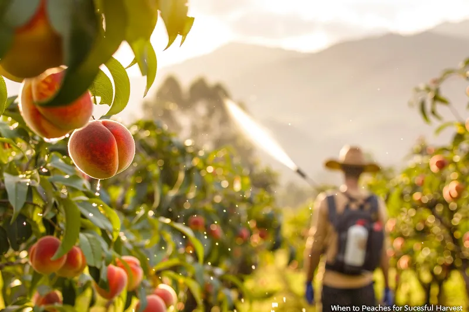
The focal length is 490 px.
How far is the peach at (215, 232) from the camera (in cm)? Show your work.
Opposite edges: (215, 223), (215, 238)
Physical size ≈ 7.8 cm
Apparent size = 238 − 223 = 15 px
Depth = focal length × physical size / apparent size = 490 × 7.8 / 15 = 254.8 cm
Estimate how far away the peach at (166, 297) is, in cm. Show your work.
Opposite edges: (158, 284), (175, 304)
Physical size ≈ 6.0 cm
Apparent size = √((175 − 158)² + (304 − 284)²) = 26 px
Depth = focal length × physical size / apparent size = 490 × 6.0 / 26 = 113.1 cm
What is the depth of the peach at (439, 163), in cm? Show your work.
Opposite edges: (436, 154), (436, 172)
Physical size ≈ 9.0 cm
Apparent size = 172 − 154 = 18 px
Depth = focal length × physical size / apparent size = 490 × 9.0 / 18 = 245.0 cm
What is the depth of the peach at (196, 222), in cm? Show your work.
Opposite edges: (188, 223), (205, 223)
Physical size ≈ 7.7 cm
Apparent size = 205 − 188 = 17 px
Depth = focal length × physical size / apparent size = 490 × 7.7 / 17 = 221.9 cm
